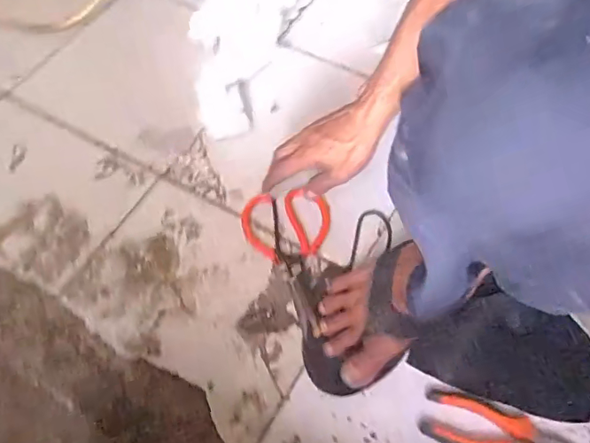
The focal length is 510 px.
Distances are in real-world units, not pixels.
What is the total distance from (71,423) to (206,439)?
0.497 ft

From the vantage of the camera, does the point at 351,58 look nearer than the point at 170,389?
No

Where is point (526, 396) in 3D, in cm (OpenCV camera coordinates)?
(23.9, 18.1, 51.9)

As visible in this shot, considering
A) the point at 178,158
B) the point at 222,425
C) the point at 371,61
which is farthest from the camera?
the point at 371,61

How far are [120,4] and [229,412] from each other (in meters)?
0.699

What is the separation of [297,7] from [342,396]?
634mm

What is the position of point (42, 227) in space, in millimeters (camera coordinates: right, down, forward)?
(-320, 8, 648)

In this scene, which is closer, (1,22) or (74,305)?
(74,305)

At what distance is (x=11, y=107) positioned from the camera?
29.81 inches

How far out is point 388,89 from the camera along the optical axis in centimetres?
52.9

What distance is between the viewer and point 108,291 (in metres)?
0.616

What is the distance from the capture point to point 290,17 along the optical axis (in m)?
0.868

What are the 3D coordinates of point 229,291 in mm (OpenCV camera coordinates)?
(-80, 85, 612)

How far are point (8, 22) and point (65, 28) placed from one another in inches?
3.41

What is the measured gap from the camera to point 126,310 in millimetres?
601

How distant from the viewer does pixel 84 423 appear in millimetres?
546

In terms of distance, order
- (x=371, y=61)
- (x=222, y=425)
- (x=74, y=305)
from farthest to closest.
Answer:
(x=371, y=61) > (x=74, y=305) > (x=222, y=425)

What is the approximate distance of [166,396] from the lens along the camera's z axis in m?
0.558

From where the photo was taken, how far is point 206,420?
0.542 meters

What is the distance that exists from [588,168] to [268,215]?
494 mm

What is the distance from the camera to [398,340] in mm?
541

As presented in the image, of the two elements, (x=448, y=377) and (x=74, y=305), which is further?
(x=74, y=305)

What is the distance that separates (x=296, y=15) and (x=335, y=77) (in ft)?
0.554
